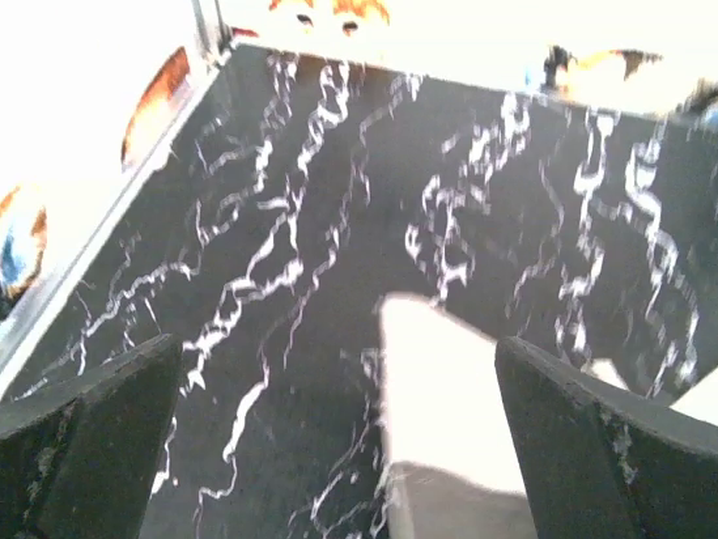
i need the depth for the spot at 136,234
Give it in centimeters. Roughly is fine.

37

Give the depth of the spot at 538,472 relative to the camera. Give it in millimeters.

119

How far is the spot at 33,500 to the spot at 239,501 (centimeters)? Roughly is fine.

21

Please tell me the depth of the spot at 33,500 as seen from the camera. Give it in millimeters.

77

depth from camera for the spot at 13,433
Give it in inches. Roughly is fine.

3

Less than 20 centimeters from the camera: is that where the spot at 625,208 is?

Nope.

